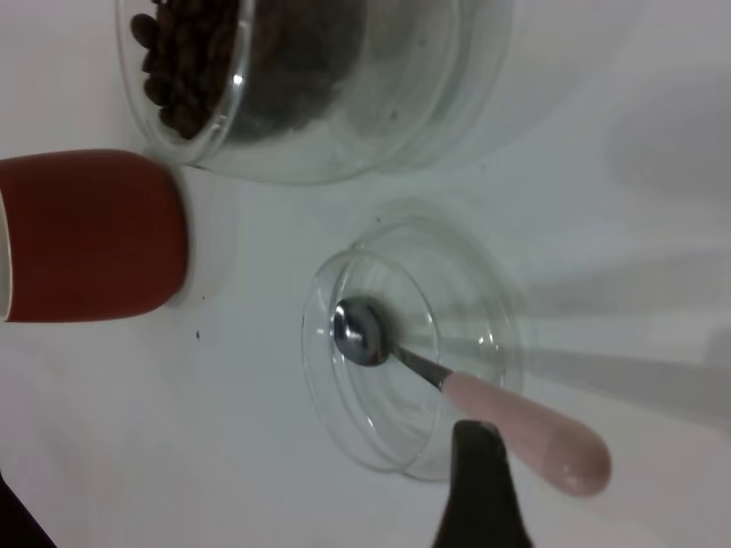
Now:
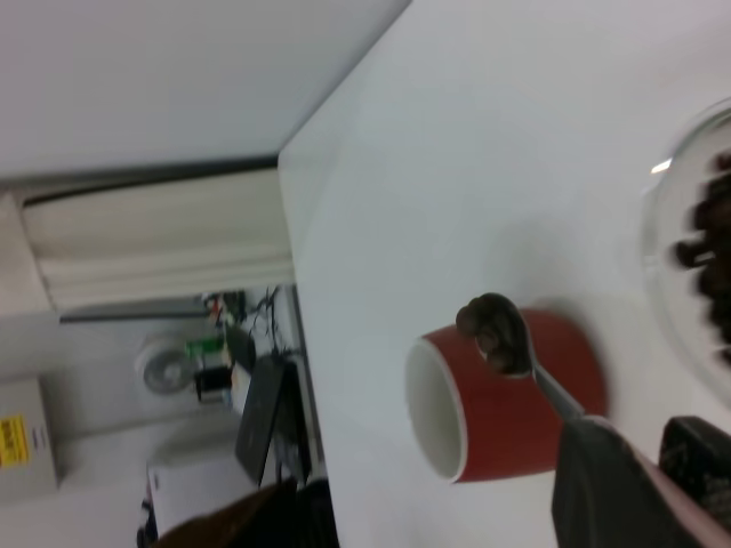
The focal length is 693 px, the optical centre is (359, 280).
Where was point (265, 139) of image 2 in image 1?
out of view
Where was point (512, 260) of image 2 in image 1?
[125, 113]
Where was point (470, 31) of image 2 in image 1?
out of view
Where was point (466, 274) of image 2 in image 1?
[92, 135]
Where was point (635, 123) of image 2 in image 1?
out of view
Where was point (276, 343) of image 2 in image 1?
out of view
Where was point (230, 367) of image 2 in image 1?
out of view
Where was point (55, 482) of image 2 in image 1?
out of view
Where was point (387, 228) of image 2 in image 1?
[33, 94]
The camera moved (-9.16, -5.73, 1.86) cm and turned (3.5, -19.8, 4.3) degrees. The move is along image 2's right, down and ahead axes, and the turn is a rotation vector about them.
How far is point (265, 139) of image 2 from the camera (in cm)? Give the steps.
Match in image 1: out of view, so can't triangulate
Depth ≈ 88.3 cm
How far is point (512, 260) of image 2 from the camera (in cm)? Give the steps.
Match in image 1: (125, 113)
Lens distortion: small
Corrected for the turn = (125, 113) rotated by (-3.5, 19.8, -4.3) degrees = (365, 173)
Shift in x = 365 − 512 = -147 px
Pixels from centre = 365 − 359 = 6 px
Depth = (focal length × move right − pixels from centre × move ahead) ÷ shift = (693 × (-9.16) − 6 × 1.86) ÷ (-147) = (-6347.88 − 11.16) ÷ (-147) = -6359.04 ÷ (-147) = 43.3 cm
